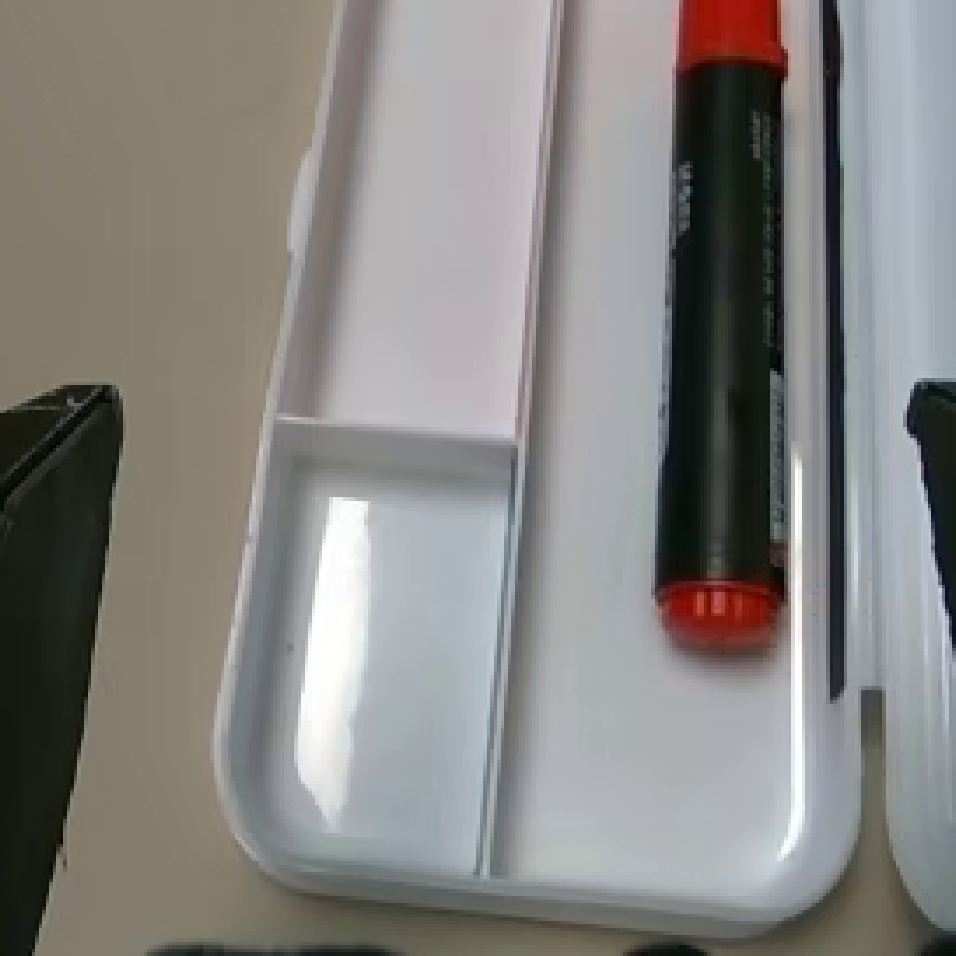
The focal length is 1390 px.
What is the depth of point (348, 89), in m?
0.236
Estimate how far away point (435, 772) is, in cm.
19.3
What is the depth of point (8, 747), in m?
0.094
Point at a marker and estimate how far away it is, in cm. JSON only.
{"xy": [719, 541], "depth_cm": 19.1}
